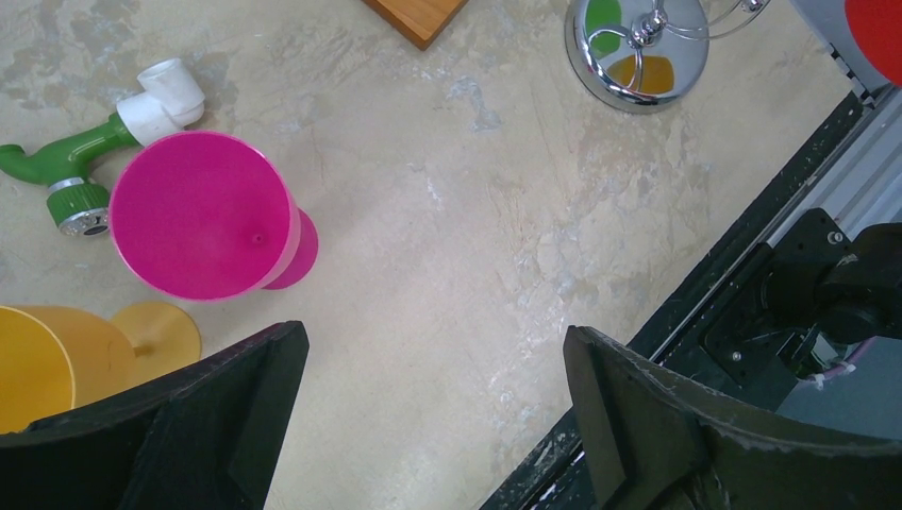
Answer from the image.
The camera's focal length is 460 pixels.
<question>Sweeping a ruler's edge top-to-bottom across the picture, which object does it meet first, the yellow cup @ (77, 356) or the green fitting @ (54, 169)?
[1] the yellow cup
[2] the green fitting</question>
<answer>2</answer>
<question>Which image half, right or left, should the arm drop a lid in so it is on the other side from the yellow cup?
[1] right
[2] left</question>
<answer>1</answer>
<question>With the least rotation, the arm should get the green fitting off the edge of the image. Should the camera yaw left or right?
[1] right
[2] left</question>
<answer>1</answer>
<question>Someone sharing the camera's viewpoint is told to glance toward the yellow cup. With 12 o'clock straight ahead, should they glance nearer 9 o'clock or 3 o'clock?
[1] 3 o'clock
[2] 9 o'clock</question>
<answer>2</answer>
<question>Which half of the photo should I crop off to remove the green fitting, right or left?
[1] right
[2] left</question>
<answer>2</answer>
